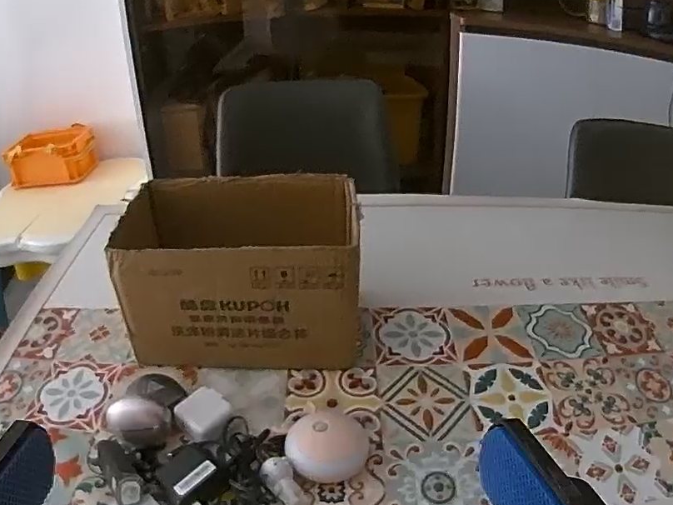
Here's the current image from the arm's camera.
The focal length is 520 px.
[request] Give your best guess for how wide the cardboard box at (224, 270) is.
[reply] 8.8 inches.
